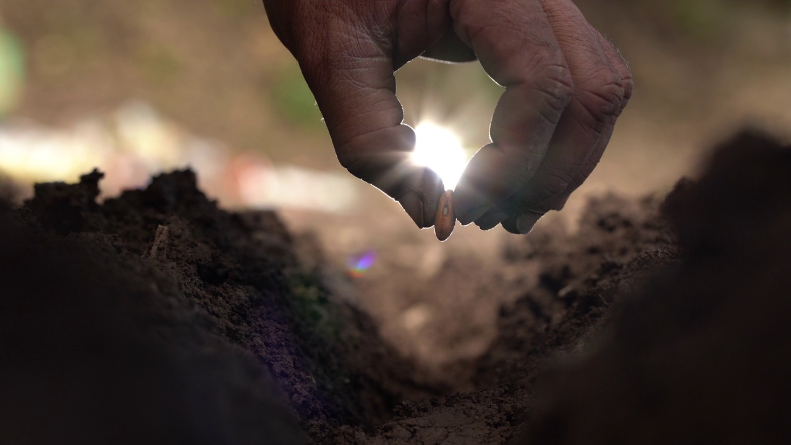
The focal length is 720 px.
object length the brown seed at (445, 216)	1.5 cm
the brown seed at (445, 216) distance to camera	21.3 cm
